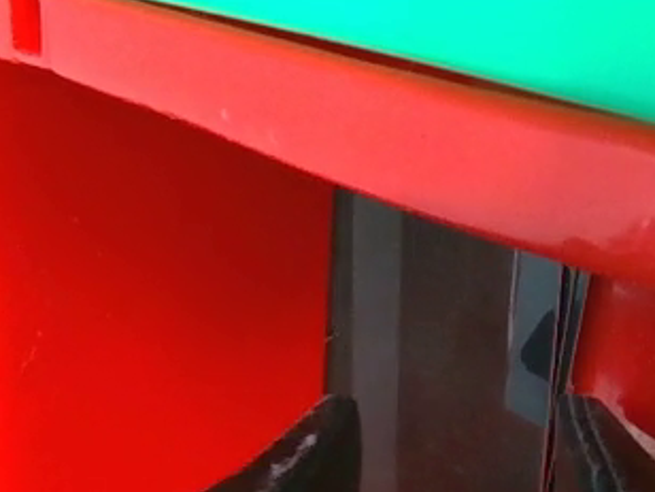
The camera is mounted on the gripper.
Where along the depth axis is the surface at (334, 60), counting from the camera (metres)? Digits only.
0.079
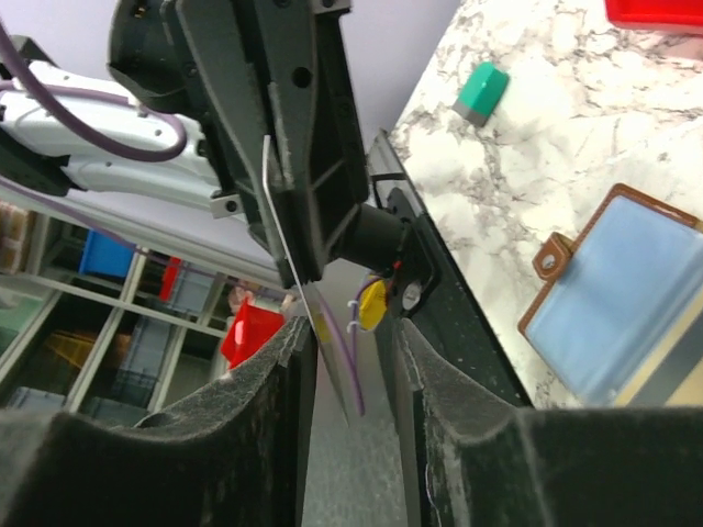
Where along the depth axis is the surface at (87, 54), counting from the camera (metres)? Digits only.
0.634
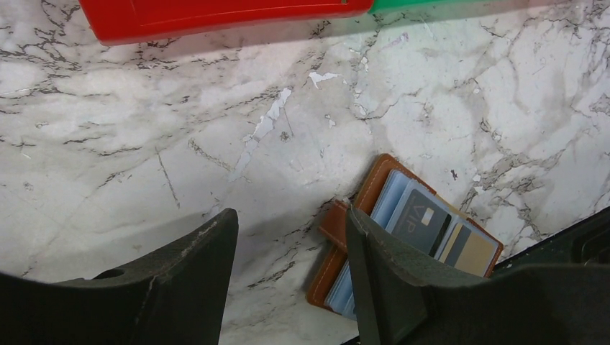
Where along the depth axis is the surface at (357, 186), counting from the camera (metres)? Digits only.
0.199
